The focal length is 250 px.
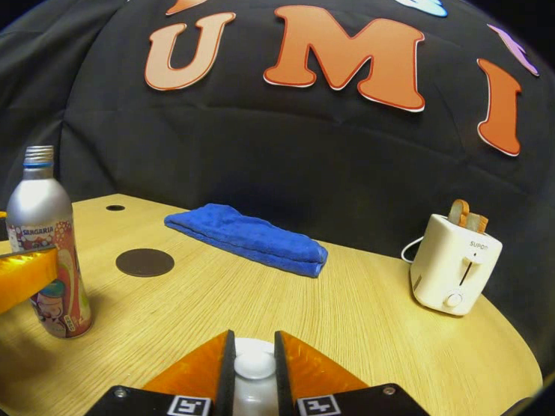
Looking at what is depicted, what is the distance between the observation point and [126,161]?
61.4 cm

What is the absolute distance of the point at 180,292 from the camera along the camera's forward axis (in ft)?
0.94

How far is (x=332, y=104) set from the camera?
1.593 ft

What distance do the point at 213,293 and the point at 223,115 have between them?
18.71 inches

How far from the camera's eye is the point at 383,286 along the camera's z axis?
411mm

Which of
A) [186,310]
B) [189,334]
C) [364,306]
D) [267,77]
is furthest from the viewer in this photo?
[267,77]

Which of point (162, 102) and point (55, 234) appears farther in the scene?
point (162, 102)

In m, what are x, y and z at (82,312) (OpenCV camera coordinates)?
(-0.190, 0.113, 0.155)

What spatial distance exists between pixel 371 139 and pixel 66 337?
0.64m

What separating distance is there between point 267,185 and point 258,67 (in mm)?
344

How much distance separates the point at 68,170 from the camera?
534 mm

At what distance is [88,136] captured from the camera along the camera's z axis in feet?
1.73

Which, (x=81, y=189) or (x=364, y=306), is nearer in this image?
(x=364, y=306)

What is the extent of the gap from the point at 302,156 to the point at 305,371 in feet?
1.68

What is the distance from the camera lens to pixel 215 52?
0.49m

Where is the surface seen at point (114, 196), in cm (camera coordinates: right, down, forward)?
(-52.3, -5.6, 65.1)

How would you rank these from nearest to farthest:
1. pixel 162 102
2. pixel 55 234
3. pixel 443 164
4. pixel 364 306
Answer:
1. pixel 55 234
2. pixel 364 306
3. pixel 443 164
4. pixel 162 102

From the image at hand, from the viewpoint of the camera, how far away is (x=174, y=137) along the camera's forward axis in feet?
1.95

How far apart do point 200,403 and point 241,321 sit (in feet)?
0.70

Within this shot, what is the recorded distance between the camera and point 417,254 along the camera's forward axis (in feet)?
1.61

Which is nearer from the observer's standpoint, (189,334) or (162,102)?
(189,334)

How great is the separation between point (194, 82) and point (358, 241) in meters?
0.63

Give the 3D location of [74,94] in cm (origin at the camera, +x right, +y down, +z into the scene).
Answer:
(-61.0, -43.7, 46.3)
